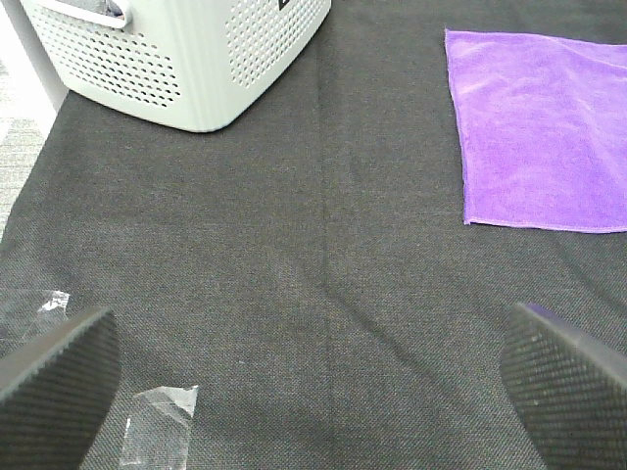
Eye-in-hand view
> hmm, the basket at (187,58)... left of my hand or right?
Left, as far as I can tell.
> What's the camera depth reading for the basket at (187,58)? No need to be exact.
I'd estimate 433 mm.
